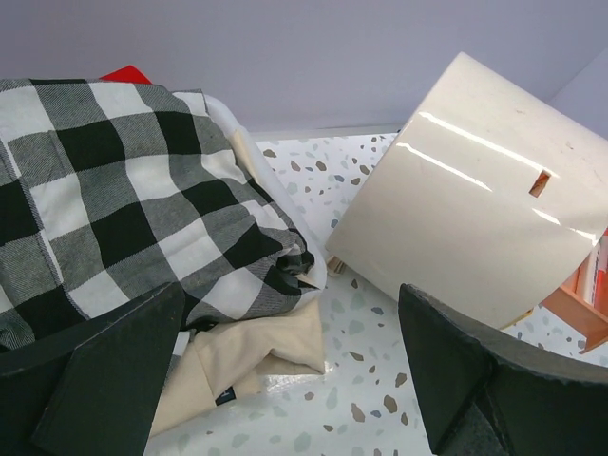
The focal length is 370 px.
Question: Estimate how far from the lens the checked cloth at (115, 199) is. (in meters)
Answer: Roughly 0.290 m.

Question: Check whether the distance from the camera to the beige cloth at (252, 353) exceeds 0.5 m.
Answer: No.

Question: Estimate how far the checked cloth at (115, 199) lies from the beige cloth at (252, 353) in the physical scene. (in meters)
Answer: Roughly 0.162 m.

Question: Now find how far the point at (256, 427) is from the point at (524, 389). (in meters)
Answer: Roughly 0.343 m.

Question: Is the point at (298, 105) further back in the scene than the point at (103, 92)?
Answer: Yes.

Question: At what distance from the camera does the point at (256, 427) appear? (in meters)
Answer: Roughly 0.354 m.

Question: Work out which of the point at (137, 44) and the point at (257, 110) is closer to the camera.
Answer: The point at (137, 44).

